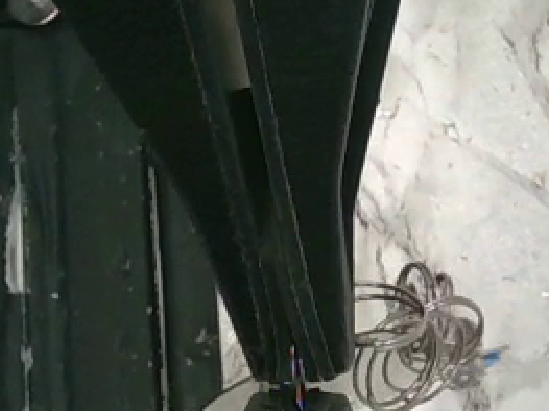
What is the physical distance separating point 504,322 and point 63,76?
24.2 cm

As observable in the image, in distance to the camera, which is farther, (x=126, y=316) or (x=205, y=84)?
(x=126, y=316)

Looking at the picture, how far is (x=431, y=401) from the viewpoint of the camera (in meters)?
0.347

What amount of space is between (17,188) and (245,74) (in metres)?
0.320

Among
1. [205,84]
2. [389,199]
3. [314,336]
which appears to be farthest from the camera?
[389,199]

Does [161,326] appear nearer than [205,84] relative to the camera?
No

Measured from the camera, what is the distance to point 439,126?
37.5 centimetres

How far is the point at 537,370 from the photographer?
1.119 feet

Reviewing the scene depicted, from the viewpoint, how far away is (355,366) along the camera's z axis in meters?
0.357

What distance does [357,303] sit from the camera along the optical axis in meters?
0.365

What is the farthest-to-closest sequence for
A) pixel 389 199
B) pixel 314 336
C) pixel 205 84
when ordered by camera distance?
pixel 389 199
pixel 314 336
pixel 205 84

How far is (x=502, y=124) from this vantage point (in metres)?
0.370

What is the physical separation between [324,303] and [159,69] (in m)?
0.044

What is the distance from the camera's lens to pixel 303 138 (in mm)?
108

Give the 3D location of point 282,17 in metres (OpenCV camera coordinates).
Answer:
(0.001, -0.022, 0.099)

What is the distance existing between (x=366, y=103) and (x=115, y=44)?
0.165ft

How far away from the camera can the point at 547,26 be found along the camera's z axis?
1.234 feet

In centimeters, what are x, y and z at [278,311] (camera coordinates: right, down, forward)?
(0.1, 1.7, 12.7)

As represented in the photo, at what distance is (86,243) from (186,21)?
311mm

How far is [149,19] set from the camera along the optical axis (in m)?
0.099

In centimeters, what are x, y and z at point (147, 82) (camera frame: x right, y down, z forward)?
(-1.5, -1.5, 10.4)
